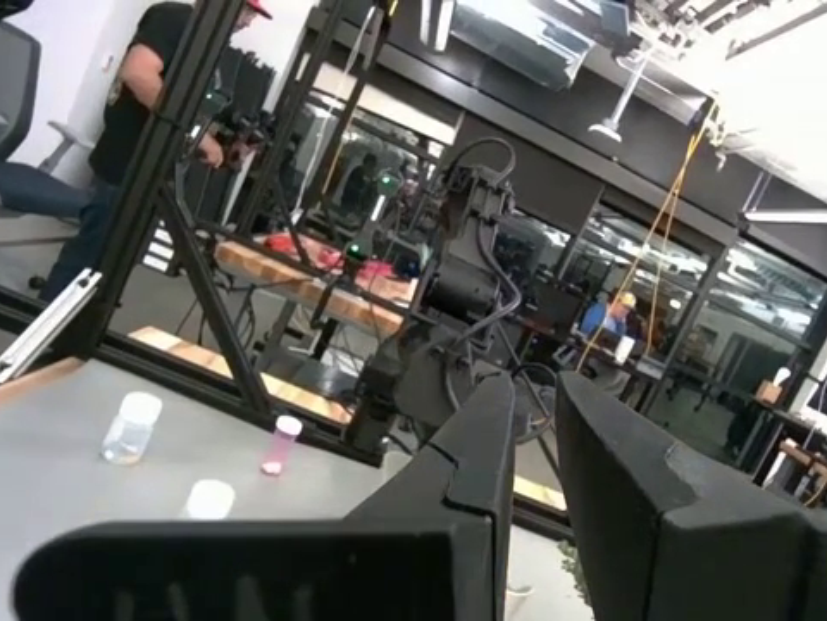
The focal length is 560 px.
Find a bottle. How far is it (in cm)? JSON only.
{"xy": [140, 407], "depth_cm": 51.5}
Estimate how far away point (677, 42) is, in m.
3.58
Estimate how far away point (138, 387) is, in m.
0.66
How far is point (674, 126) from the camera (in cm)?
467.5
